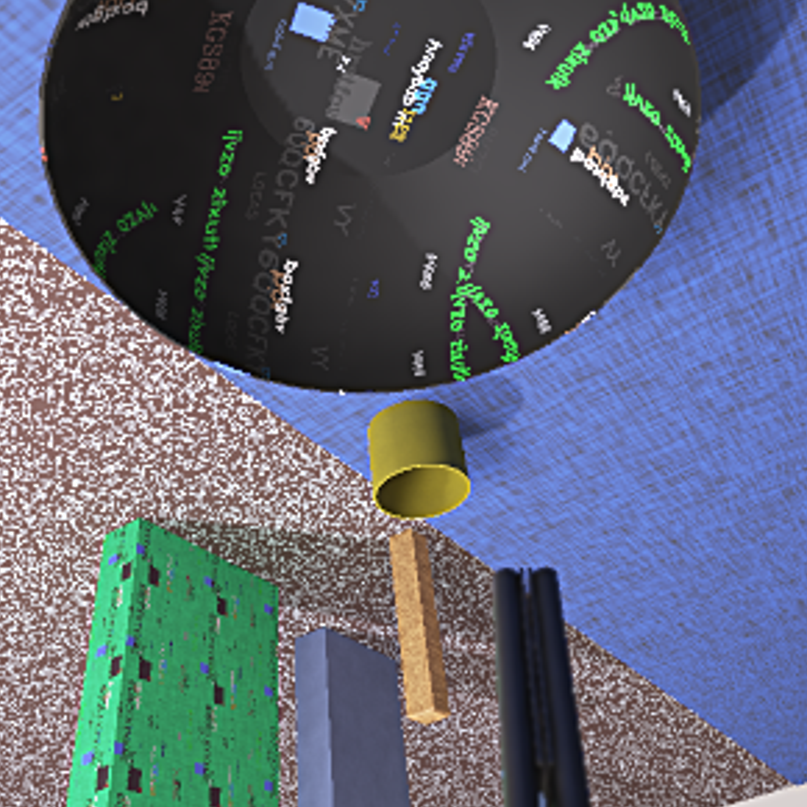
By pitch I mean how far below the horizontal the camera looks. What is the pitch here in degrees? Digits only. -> 39
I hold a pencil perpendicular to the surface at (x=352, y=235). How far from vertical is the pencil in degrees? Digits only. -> 37
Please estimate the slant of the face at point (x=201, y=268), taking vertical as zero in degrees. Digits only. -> 32
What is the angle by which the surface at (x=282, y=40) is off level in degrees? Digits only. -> 0
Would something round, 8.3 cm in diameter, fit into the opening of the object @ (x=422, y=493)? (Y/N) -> N.
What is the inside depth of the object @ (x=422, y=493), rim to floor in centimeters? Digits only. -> 4.0
